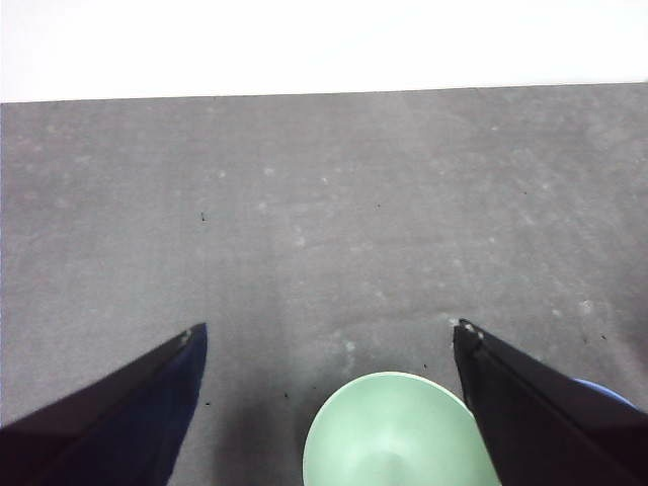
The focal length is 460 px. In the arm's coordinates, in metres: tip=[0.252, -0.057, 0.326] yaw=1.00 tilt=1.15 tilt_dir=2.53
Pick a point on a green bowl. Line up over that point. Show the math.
Green bowl: at (392, 429)
Where the gripper would land: below the picture
Error right in the picture: about 0.081 m
Error up in the picture: about 0.100 m
Picture right, in the arm's axes = (cos(yaw), sin(yaw)) = (cos(1.00), sin(1.00)) = (0.540, 0.841)
Picture up, in the arm's axes = (-sin(yaw), cos(yaw)) = (-0.841, 0.540)
Move = error right * picture right + error up * picture up = 0.081 * (0.540, 0.841) + 0.100 * (-0.841, 0.540) = (-0.040, 0.122) m
Goal = tip + move = (0.252, -0.057) + (-0.040, 0.122) = (0.212, 0.065) m
Length of the move = sqrt((-0.040)^2 + 0.122^2) = 0.128 m
Lined up before the move (within 0.02 m)? 0.128 >= 0.02, so no
